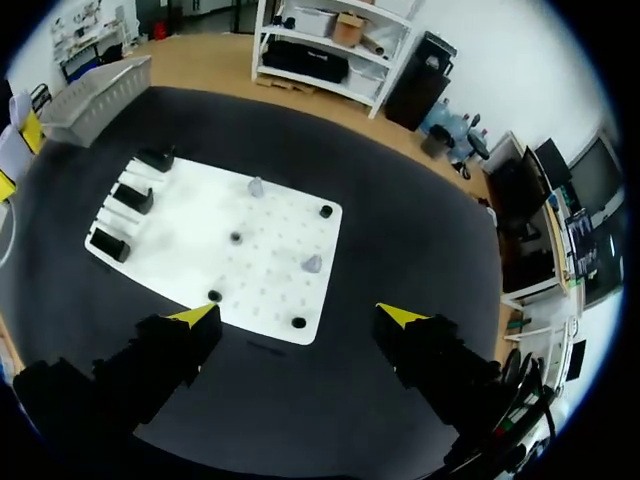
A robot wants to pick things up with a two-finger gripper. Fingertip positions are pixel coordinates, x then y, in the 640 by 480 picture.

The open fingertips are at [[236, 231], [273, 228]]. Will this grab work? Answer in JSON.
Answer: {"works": false, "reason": "misses"}

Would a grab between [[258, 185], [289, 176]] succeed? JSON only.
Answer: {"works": false, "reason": "finger_hits_object"}

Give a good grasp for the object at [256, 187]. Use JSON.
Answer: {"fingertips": [[238, 197], [272, 197]]}

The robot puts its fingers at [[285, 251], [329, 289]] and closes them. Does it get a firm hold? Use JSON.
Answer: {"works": true}

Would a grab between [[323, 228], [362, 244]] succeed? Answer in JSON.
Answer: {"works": false, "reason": "misses"}

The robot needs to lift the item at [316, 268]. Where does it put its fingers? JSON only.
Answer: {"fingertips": [[293, 257], [321, 283]]}

